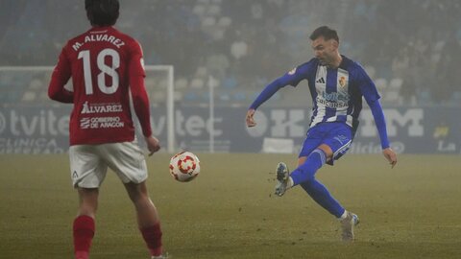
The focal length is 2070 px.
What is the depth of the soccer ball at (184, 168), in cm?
1696.9
